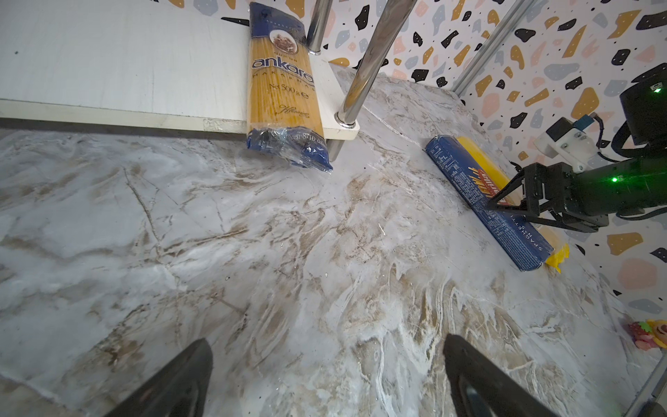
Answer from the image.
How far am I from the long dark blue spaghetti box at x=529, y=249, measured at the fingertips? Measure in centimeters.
About 42.9 centimeters from the long dark blue spaghetti box at x=529, y=249.
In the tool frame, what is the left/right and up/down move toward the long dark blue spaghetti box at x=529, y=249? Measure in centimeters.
To center the long dark blue spaghetti box at x=529, y=249 on the tool axis, the gripper moves 32.6 centimeters right and 12.1 centimeters down.
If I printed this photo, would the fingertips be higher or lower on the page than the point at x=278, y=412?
In the photo, the fingertips appear higher than the point at x=278, y=412.
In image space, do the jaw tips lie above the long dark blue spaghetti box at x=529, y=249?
No.
